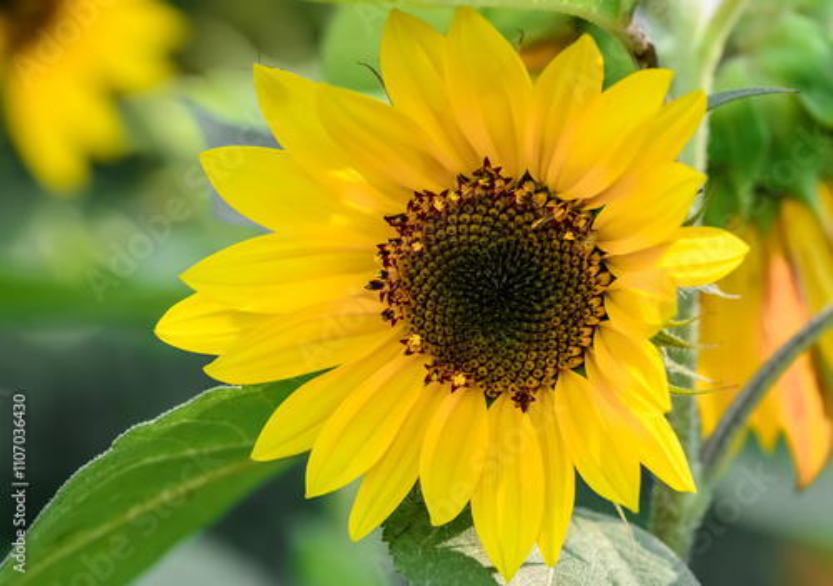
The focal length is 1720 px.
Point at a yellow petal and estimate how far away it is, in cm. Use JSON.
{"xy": [727, 335], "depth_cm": 52.9}
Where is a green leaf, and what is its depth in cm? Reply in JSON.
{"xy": [742, 94], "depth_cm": 39.2}
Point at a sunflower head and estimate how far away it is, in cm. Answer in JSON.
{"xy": [462, 278], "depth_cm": 45.6}
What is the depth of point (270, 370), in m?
0.427
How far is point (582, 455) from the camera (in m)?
0.420
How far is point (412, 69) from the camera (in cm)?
40.8
